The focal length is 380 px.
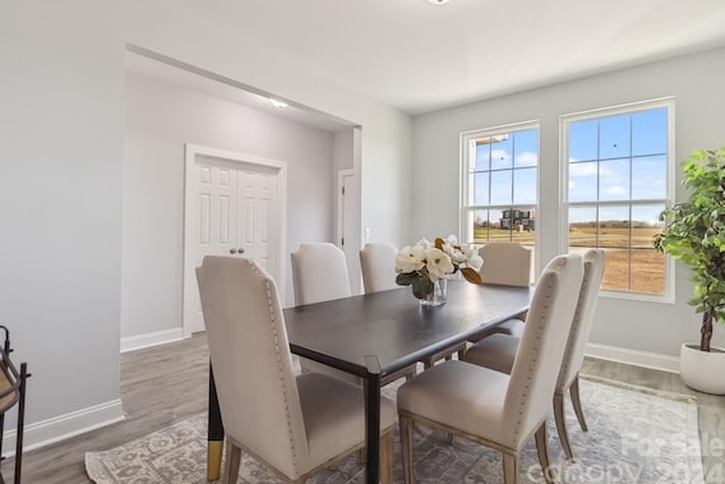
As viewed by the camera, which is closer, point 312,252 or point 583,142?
point 312,252

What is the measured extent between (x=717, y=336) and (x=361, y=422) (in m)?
3.18

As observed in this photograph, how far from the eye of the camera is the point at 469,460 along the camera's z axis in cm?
187

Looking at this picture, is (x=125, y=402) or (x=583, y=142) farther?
(x=583, y=142)

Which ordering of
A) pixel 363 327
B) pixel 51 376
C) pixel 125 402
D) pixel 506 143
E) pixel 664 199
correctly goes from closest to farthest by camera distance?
pixel 363 327 < pixel 51 376 < pixel 125 402 < pixel 664 199 < pixel 506 143

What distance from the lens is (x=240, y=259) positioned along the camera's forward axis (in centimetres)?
112

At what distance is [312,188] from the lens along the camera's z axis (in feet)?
16.5

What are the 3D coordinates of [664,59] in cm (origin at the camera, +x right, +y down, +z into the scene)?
(246, -149, 318)

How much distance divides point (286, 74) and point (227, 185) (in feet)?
5.25

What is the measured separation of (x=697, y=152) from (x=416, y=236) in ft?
8.56

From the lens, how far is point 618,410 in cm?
244

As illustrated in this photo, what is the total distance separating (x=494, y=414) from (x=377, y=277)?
1.41 meters

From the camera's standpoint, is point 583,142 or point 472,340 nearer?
point 472,340

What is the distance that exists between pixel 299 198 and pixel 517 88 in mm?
2766

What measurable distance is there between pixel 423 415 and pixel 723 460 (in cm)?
159

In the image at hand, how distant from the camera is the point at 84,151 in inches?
76.8

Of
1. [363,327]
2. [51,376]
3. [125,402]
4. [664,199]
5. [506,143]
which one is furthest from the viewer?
[506,143]

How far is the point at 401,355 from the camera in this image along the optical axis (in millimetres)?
1235

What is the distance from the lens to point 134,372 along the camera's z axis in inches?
112

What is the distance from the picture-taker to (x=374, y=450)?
1137 millimetres

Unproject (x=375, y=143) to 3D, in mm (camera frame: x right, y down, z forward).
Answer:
(138, -1068, 4084)

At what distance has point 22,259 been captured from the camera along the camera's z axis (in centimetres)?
176

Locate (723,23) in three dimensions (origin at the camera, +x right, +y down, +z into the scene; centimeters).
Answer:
(244, -148, 265)
